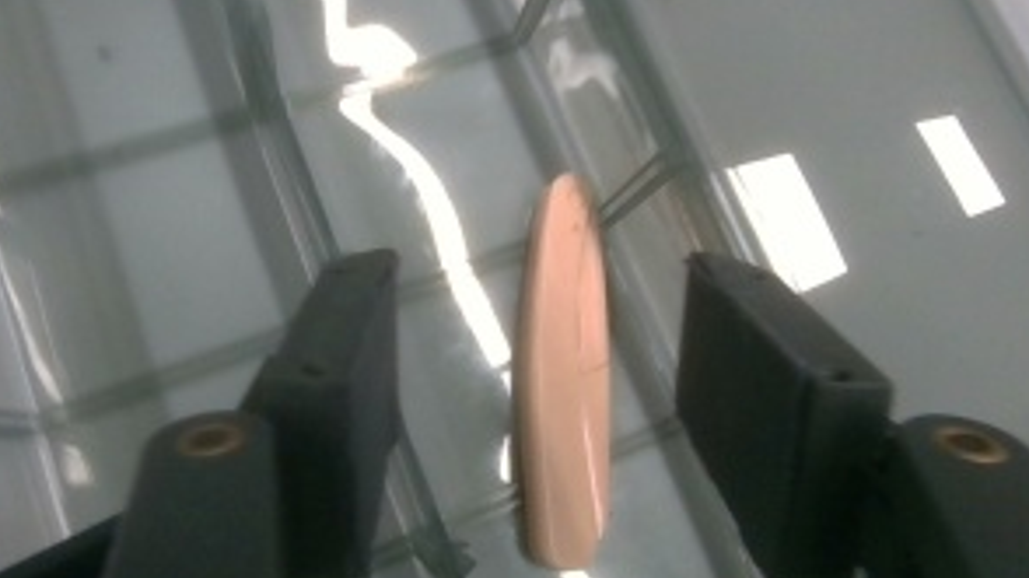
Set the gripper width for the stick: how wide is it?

2.1 cm.

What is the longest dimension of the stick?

8.0 cm.

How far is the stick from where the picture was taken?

15.5 cm.

